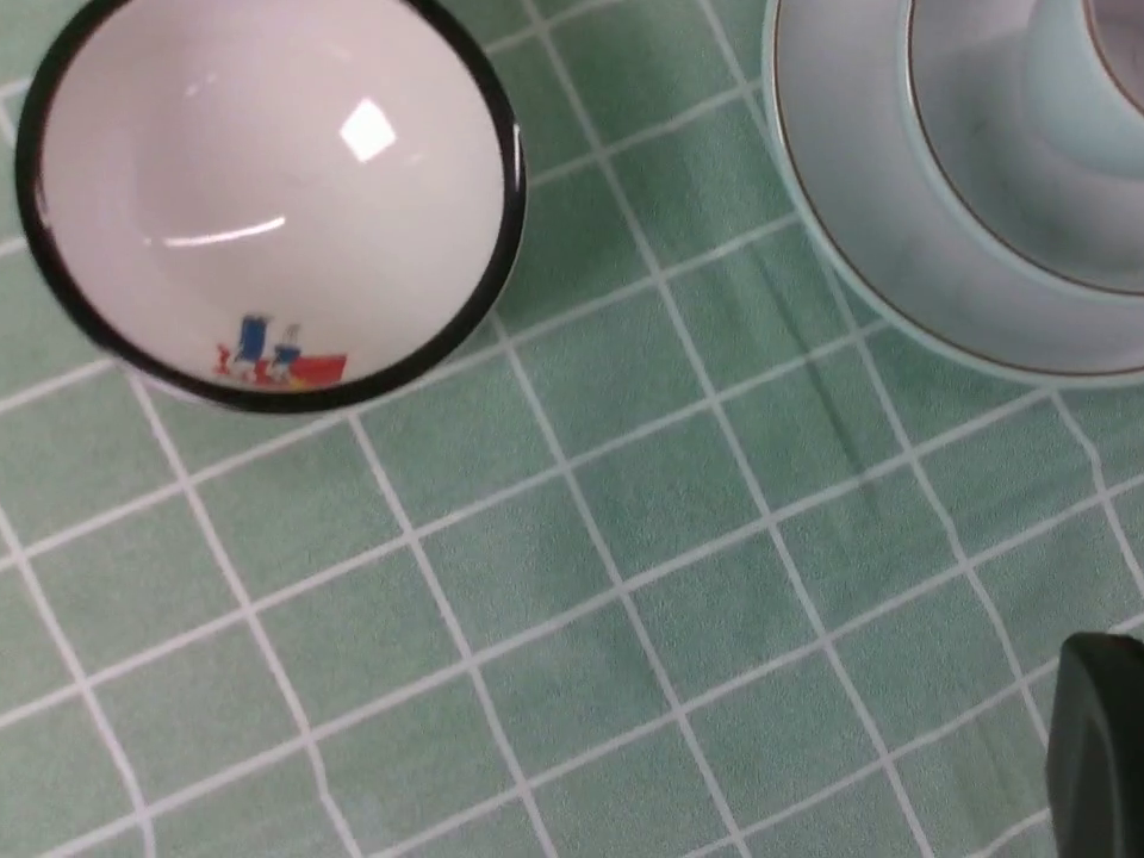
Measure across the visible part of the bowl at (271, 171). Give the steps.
Real size: about 11.3 cm
Edge pixels: (19, 206), (524, 206)
Size in the image = 524 - 19 = 505 px
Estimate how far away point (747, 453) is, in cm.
31.7
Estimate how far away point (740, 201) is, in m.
0.32
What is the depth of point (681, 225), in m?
0.32
